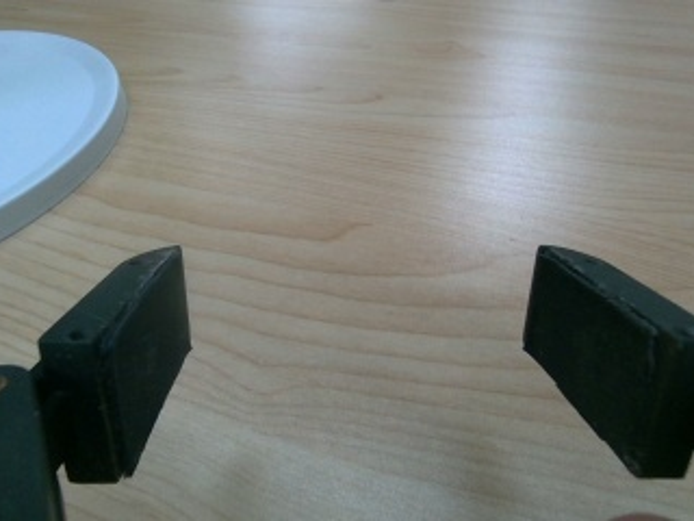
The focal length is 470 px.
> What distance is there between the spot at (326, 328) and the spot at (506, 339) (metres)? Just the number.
0.054
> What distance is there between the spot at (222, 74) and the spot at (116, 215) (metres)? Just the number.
0.119
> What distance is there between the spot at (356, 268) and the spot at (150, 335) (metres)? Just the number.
0.091
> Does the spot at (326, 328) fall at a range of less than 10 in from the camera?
yes
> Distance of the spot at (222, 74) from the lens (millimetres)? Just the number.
260
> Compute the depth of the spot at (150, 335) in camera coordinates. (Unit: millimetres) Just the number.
79
